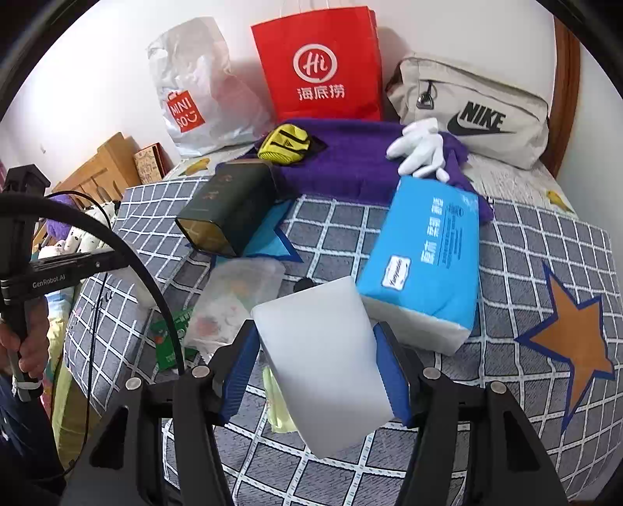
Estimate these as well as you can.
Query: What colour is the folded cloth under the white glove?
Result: The folded cloth is purple.
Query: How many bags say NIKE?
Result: There is one bag that says NIKE.
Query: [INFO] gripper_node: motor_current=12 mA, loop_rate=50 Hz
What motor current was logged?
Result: 12 mA
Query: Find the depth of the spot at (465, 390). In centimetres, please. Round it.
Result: Around 7 cm.
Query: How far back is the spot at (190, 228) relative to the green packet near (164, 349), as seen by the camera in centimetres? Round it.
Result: Around 5 cm.
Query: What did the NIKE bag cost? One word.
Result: Unknown
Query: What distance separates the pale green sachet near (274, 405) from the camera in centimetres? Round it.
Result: Around 14 cm.
